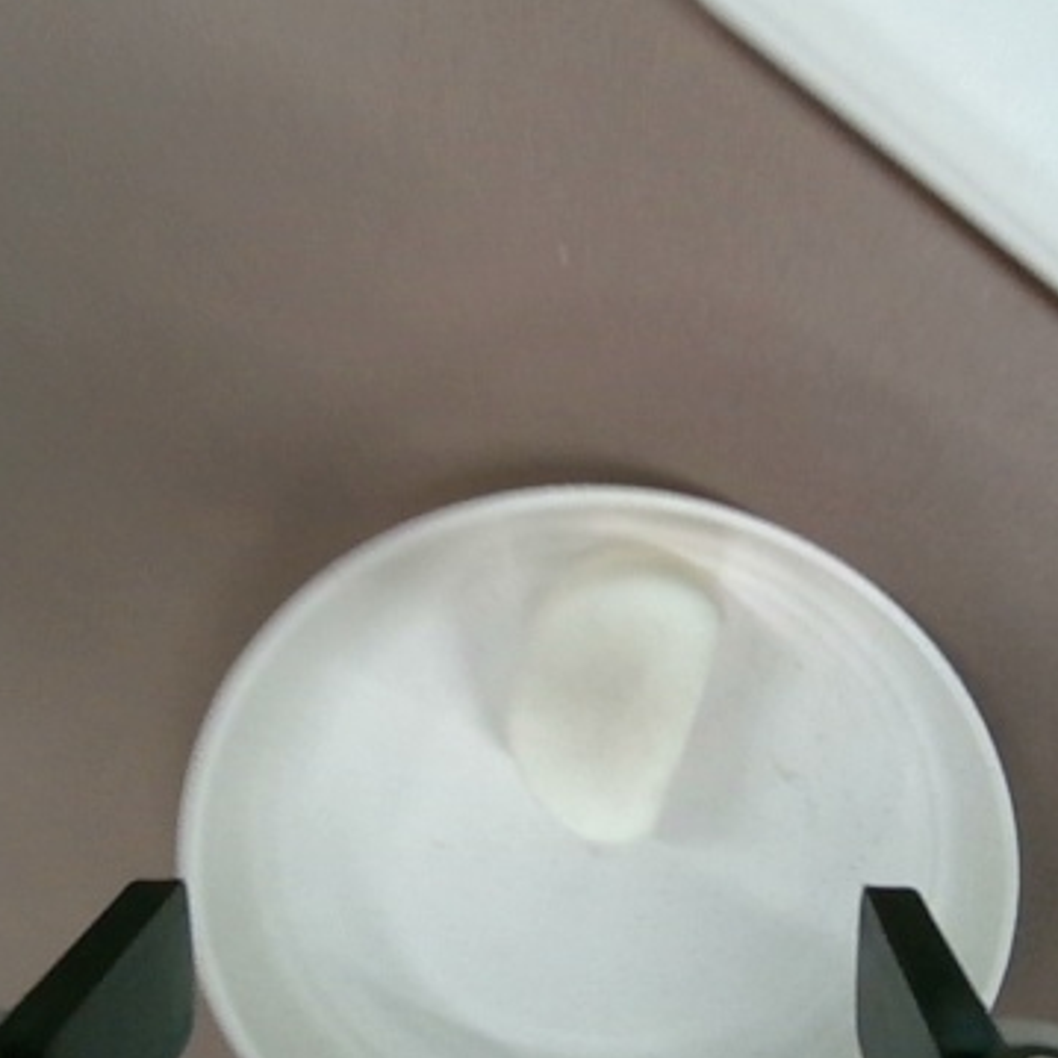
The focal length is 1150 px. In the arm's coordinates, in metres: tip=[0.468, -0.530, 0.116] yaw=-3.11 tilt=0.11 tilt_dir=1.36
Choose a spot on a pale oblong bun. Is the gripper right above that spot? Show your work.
Pale oblong bun: at (614, 691)
Where the gripper would land: (556, 747)
Error right in the image ≈ 0.012 m
Error up in the image ≈ 0.013 m
Image right, in the arm's axes = (cos(yaw), sin(yaw)) = (cos(-3.11), sin(-3.11)) = (-1.000, -0.032)
Image up, in the arm's axes = (-sin(yaw), cos(yaw)) = (0.032, -1.000)
Move = error right * image right + error up * image up = 0.012 * (-1.000, -0.032) + 0.013 * (0.032, -1.000) = (-0.012, -0.013) m
Goal = tip + move = (0.468, -0.530) + (-0.012, -0.013) = (0.456, -0.543) m
Distance to move = sqrt((-0.012)^2 + (-0.013)^2) = 0.018 m
Lined up (within 0.02 m)? 0.018 < 0.02, so yes
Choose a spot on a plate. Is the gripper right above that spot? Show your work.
Plate: at (779, 1000)
Where the gripper would land: (556, 747)
Error right in the image ≈ 0.053 m
Error up in the image ≈ -0.084 m
Image right, in the arm's axes = (cos(yaw), sin(yaw)) = (cos(-3.11), sin(-3.11)) = (-1.000, -0.032)
Image up, in the arm's axes = (-sin(yaw), cos(yaw)) = (0.032, -1.000)
Move = error right * image right + error up * image up = 0.053 * (-1.000, -0.032) + (-0.084) * (0.032, -1.000) = (-0.056, 0.082) m
Goal = tip + move = (0.468, -0.530) + (-0.056, 0.082) = (0.412, -0.448) m
Distance to move = sqrt((-0.056)^2 + 0.082^2) = 0.099 m
Lined up (within 0.02 m)? 0.099 >= 0.02, so no
